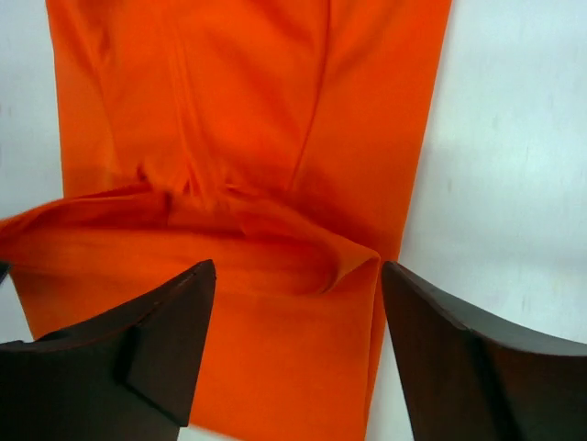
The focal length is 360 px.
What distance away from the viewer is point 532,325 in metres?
0.208

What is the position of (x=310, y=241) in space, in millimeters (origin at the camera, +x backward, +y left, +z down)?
(-225, -6, 9)

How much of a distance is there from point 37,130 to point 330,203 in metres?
0.264

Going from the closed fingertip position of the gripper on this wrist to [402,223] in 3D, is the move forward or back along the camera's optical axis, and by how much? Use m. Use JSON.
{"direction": "forward", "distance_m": 0.068}

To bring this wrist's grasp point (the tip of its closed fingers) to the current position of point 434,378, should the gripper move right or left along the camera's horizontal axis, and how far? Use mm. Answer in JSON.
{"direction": "right", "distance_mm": 36}

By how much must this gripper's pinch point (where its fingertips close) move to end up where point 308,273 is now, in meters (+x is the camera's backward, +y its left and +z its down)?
(-0.075, -0.006, 0.011)

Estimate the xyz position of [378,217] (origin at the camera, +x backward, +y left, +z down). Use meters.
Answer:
(-0.219, -0.047, -0.005)

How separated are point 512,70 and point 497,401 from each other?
190 mm

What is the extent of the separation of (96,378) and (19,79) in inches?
13.57

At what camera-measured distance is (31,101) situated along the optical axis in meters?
0.300

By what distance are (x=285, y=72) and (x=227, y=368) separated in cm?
20.3

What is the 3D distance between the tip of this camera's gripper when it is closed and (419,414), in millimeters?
69

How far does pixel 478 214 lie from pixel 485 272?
0.035 m

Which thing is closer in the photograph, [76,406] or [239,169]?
[76,406]

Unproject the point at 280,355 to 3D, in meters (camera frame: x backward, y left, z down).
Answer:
(-0.245, 0.014, 0.088)

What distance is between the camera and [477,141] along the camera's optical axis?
20.2 cm

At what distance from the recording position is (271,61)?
221 mm

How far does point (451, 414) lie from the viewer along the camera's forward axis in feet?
0.270

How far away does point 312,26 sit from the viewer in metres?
0.208

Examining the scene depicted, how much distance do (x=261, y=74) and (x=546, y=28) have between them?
0.157 m

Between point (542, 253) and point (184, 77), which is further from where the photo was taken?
point (184, 77)

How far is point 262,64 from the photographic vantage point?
22.3cm

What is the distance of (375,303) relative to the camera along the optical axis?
22.3 cm

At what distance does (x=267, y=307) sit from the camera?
24.0 centimetres

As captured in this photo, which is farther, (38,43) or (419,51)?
(38,43)

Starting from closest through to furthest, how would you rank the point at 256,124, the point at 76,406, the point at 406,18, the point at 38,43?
the point at 76,406
the point at 406,18
the point at 256,124
the point at 38,43

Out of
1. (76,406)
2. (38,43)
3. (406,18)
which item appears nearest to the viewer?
(76,406)
